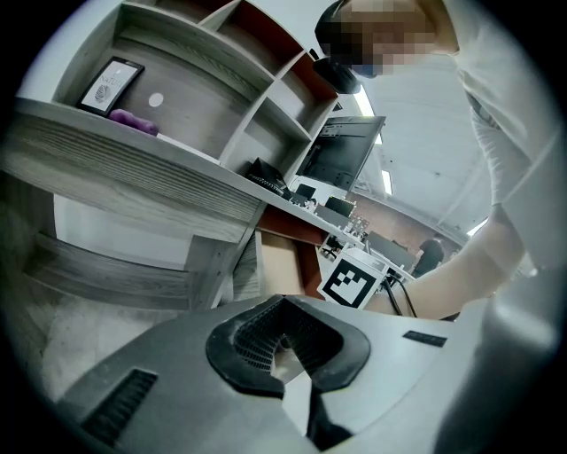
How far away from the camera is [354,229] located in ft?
7.70

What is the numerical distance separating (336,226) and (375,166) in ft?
7.52

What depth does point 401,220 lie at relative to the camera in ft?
12.37

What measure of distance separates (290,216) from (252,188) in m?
0.13

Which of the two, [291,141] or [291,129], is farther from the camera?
[291,141]

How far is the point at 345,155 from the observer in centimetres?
89.1

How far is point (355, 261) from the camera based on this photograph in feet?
0.50

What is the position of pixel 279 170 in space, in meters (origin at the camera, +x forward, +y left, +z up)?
(0.601, 0.012, 0.265)

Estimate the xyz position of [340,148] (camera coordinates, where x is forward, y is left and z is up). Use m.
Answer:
(0.932, -0.471, 0.629)

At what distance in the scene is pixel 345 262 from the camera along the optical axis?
0.527 feet

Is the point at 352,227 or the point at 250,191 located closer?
the point at 250,191

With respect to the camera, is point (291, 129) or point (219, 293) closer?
point (219, 293)

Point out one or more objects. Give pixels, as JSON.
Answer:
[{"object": "grey wooden desk shelves", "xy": [134, 176]}]

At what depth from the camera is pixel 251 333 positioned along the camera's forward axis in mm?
68

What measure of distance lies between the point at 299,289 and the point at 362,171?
4564mm

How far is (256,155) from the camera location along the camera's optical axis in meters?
0.53

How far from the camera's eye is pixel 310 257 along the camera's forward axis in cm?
34.1

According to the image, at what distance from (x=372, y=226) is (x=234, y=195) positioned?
549.2 cm
